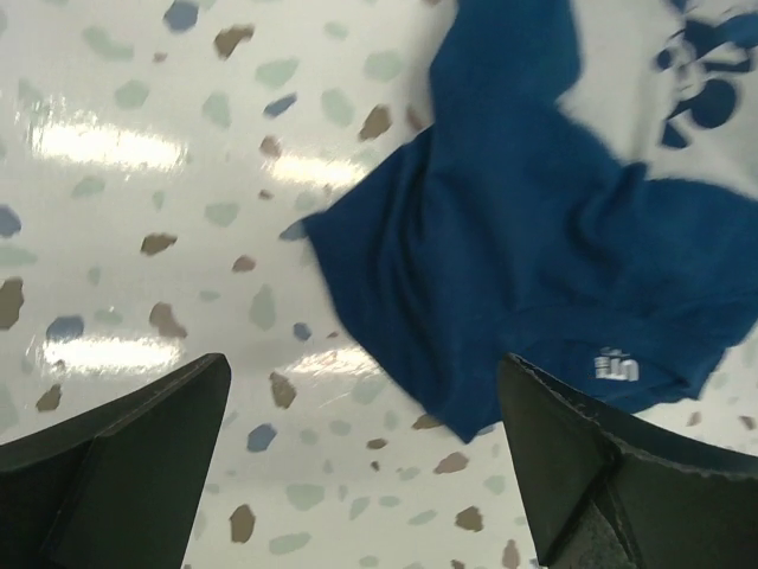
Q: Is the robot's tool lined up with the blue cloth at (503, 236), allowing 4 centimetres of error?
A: No
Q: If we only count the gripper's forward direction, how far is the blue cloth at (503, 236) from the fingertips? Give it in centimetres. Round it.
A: 8 centimetres
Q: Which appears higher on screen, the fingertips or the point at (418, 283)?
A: The point at (418, 283)
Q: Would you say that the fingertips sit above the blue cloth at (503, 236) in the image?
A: No
